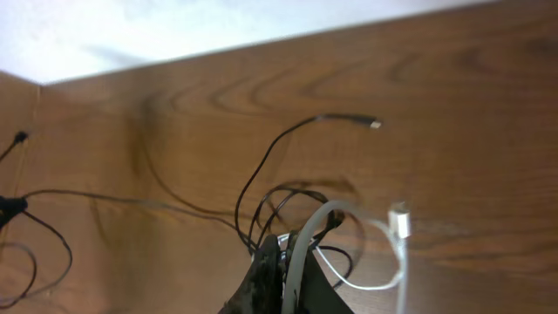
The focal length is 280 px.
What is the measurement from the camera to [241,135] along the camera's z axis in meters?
0.52

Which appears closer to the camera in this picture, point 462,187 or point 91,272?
point 462,187

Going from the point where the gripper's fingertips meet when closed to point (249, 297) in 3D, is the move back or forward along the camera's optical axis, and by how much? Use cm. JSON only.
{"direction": "back", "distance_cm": 3.7}

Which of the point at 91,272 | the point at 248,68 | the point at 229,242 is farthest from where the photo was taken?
the point at 91,272

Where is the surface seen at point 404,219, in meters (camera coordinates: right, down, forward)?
(0.171, 0.085, 0.378)

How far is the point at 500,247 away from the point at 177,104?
0.59m

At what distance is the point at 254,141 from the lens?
1.653ft

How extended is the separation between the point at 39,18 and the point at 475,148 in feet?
2.49

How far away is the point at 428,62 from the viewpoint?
0.40m

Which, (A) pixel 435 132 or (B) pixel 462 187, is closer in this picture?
(B) pixel 462 187

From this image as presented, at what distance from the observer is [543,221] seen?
1.035 feet

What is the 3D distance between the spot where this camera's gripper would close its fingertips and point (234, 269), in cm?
42.0

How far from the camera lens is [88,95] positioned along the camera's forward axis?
2.523 feet

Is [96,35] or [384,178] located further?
[96,35]

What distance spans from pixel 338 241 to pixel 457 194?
0.549 feet

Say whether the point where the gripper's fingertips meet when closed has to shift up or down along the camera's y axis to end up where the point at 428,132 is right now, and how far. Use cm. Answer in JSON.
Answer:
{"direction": "up", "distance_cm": 6.7}

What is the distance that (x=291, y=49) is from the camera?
0.50 m

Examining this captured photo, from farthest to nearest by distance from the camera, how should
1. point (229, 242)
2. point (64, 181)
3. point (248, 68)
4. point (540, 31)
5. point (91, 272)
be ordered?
point (64, 181)
point (91, 272)
point (248, 68)
point (229, 242)
point (540, 31)

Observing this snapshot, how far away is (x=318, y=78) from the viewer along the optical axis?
0.47 m

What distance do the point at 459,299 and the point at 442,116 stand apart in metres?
0.23

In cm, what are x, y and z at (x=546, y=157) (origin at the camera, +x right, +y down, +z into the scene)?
(31.2, 0.2, 32.4)

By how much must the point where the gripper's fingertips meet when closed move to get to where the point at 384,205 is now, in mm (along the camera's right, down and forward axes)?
(150, 34, 297)

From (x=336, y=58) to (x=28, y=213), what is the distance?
36.83 inches

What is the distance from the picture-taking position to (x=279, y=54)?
51.2 centimetres

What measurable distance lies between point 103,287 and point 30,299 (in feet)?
0.96

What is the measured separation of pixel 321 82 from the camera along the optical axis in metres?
0.47

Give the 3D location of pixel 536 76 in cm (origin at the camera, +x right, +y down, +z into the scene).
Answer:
(31.7, -9.7, 34.1)
